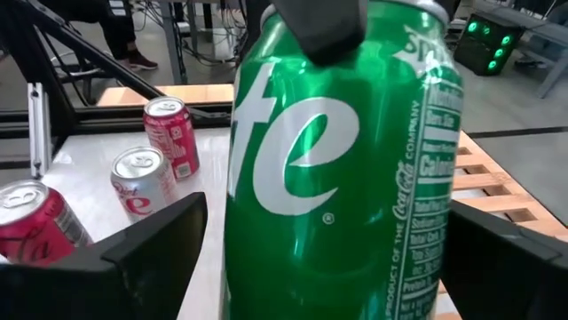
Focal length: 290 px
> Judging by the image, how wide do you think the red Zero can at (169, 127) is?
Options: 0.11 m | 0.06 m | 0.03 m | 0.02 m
0.06 m
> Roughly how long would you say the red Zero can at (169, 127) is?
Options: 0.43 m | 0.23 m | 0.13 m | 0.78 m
0.13 m
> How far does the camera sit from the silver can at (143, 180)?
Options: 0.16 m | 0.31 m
0.31 m
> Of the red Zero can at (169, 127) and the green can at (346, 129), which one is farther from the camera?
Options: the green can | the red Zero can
the red Zero can
